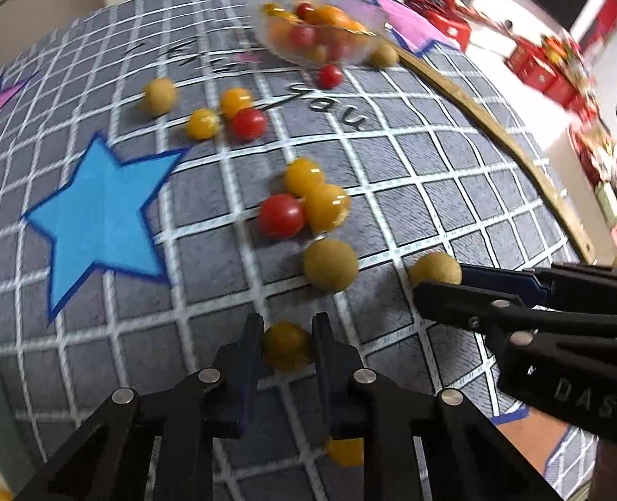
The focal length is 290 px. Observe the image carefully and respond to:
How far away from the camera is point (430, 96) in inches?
8.71

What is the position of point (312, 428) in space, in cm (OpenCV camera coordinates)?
(0.3, 8.5, 11.8)

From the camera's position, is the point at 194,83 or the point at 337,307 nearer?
the point at 337,307

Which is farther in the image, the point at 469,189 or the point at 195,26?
the point at 195,26

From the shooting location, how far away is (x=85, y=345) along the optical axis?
0.110 m

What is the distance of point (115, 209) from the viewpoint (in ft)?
0.457

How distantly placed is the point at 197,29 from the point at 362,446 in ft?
1.199

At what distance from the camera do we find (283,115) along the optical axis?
180mm

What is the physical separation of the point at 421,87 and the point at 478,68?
5.43 inches

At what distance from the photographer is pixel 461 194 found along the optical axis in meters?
0.184

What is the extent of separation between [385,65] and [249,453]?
0.304 m

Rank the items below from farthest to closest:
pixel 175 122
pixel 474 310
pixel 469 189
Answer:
pixel 469 189, pixel 175 122, pixel 474 310

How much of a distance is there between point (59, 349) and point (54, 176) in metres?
0.122

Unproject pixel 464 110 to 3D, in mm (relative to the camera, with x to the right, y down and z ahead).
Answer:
(154, -134, 223)

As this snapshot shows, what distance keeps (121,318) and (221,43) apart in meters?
0.247

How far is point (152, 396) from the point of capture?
6.7 cm

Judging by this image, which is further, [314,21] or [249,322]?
[314,21]

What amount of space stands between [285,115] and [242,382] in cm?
16.7

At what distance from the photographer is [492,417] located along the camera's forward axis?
0.128m

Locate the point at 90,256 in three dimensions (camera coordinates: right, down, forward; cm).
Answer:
(-12.2, 0.4, 12.7)

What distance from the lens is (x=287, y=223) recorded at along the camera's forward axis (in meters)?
0.135

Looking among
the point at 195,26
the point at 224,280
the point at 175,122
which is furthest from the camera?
the point at 195,26

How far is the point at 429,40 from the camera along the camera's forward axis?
26.7 cm
